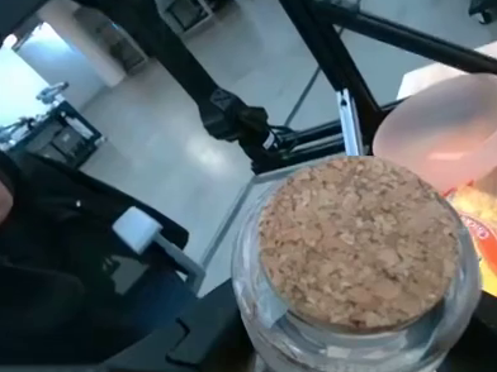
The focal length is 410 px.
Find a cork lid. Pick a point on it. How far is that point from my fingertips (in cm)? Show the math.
Where the fingertips would meet: at (338, 283), depth ~ 10.9 cm
Cork lid: at (360, 248), depth ~ 6.6 cm
Ahead = object depth - fingertip depth = 6.6 - 10.9 = -4.3 cm
Right of the fingertips ~ -0.1 cm
Down from the fingertips ~ -1.3 cm
Straight-line distance = sqrt(ahead**2 + right**2 + down**2) = sqrt((-4.3)**2 + (-0.1)**2 + (-1.3)**2) = 4.5 cm
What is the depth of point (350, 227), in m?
0.07
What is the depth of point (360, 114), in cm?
60.9
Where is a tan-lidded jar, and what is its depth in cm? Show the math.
Position in the image: (349, 354)
Edges: (256, 347), (458, 216)
Apparent size = sqrt((458 - 256)**2 + (347 - 216)**2) = 241 px
Actual size ~ 4.3 cm
Depth = focal length * actual size / apparent size = 410 * 4.3 / 241 = 7.3 cm
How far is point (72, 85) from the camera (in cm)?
505.3
